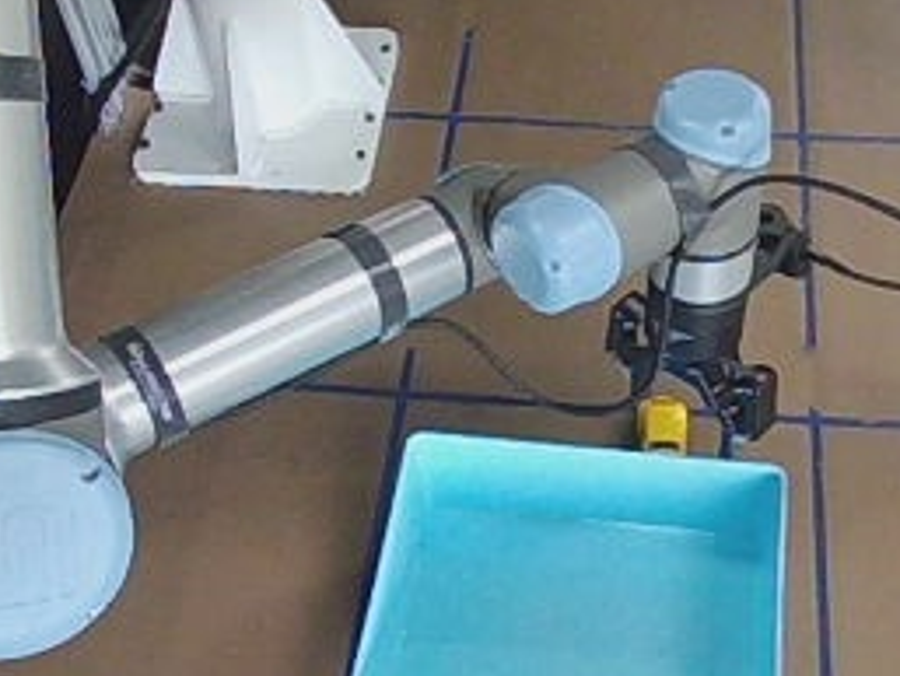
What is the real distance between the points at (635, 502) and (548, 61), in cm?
63.7
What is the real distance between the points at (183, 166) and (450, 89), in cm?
31.7
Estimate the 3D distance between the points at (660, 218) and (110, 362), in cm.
34.7
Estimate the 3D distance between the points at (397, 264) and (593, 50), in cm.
79.6
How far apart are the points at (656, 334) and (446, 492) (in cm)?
30.2
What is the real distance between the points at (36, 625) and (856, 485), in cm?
77.4
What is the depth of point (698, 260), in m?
0.88
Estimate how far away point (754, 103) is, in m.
0.81
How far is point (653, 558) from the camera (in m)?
1.15
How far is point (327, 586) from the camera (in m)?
1.14
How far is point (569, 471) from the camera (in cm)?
112.4
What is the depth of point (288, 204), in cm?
140.1
